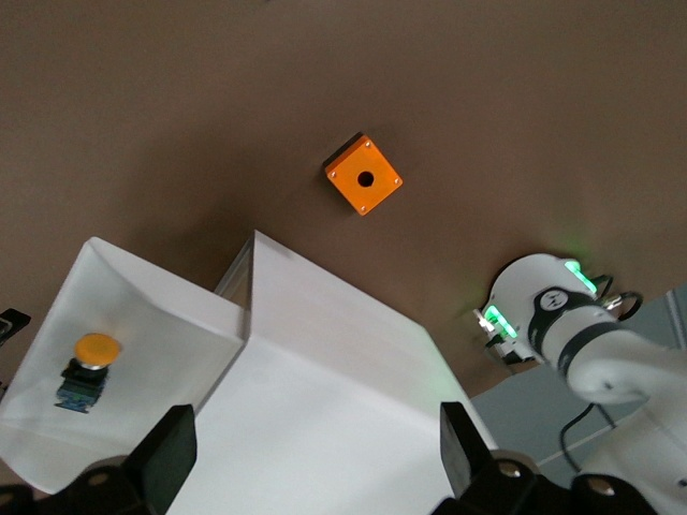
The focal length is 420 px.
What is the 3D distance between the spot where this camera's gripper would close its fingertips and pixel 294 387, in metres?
0.25

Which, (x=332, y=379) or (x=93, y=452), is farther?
(x=93, y=452)

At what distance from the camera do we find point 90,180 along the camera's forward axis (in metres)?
0.56

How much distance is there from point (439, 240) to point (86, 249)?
19.65 inches

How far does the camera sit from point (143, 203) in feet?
1.92

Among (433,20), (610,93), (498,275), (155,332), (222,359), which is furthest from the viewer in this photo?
(498,275)

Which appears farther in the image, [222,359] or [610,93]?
[610,93]

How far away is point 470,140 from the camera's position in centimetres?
61.4

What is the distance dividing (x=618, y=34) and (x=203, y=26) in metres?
0.56

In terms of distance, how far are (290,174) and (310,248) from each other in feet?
0.40

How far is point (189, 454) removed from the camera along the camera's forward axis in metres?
0.14

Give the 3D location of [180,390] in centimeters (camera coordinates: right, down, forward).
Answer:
(-18.6, 14.7, 46.4)

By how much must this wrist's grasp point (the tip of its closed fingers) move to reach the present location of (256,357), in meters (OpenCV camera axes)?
(-0.071, 0.030, 0.216)

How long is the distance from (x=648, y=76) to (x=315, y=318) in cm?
60.2

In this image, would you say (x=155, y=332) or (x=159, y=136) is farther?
(x=159, y=136)

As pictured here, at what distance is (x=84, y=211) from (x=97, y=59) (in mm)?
204

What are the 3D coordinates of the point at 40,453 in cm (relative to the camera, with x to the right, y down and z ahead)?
(-32.3, 20.5, 43.5)

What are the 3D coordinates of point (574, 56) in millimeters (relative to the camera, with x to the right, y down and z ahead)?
(322, -286, 579)

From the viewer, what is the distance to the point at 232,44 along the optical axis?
1.683ft

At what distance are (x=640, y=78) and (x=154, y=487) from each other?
767 millimetres

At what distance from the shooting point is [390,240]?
2.204 feet

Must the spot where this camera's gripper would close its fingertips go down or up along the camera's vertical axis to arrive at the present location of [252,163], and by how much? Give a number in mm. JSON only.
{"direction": "up", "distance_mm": 194}

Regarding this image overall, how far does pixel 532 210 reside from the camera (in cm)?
68.5

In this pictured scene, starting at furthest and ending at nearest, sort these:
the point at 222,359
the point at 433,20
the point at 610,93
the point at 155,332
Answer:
the point at 610,93 → the point at 433,20 → the point at 155,332 → the point at 222,359

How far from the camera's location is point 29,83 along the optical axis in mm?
500

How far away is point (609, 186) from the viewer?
68.2 cm

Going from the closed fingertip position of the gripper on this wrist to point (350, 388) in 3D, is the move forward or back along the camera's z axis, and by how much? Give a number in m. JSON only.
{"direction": "forward", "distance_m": 0.254}
